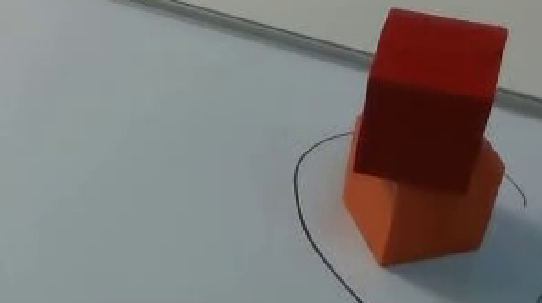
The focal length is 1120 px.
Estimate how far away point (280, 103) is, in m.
0.593
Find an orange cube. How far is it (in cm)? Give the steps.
Pixel: (408, 224)
Endpoints: (343, 188), (490, 211)
Span in the image = sqrt((490 - 343)^2 + (211 - 188)^2) = 149 px
True span ≈ 6.8 cm
Distance = focal length * true span / span in the image = 1120 * 6.8 / 149 = 51.1 cm
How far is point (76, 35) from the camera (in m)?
0.639
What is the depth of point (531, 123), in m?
0.578
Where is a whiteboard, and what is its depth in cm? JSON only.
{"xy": [37, 270], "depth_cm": 51.4}
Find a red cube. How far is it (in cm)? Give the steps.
Pixel: (436, 65)
Endpoints: (412, 185), (445, 19)
Span in the image = sqrt((445 - 412)^2 + (185 - 19)^2) = 169 px
True span ≈ 6.8 cm
Distance = focal length * true span / span in the image = 1120 * 6.8 / 169 = 45.1 cm
